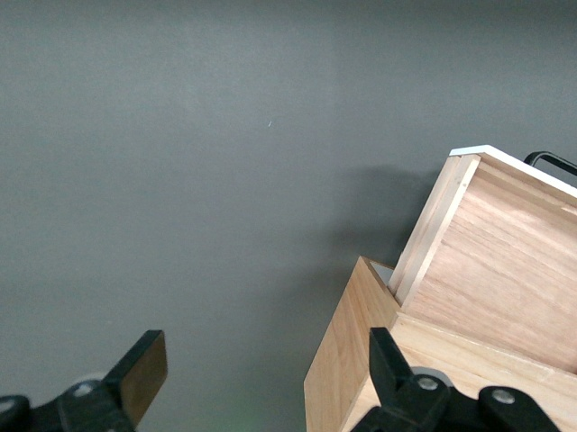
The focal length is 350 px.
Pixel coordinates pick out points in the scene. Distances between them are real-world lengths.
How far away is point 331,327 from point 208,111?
0.399 meters

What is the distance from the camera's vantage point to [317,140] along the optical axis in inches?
21.16

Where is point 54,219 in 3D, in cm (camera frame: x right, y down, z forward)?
(-38.4, -0.1, 56.1)

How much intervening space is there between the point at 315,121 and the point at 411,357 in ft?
1.149

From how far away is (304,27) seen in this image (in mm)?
503

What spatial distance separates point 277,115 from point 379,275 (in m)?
0.281

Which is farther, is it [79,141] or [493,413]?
[79,141]

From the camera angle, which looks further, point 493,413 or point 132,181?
point 132,181

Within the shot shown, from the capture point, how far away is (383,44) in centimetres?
50.8

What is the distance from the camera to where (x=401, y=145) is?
0.539 m

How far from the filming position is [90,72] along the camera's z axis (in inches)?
20.25

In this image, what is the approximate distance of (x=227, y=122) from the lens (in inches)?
20.90

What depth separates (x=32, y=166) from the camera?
1.782 feet

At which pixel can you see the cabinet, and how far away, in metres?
(343, 361), 0.478 metres

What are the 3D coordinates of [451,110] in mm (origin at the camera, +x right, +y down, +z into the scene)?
(243, -167, 528)

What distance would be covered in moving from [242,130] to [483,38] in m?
0.380

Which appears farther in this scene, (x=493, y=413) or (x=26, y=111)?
(x=26, y=111)

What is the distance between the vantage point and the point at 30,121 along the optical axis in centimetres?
52.9
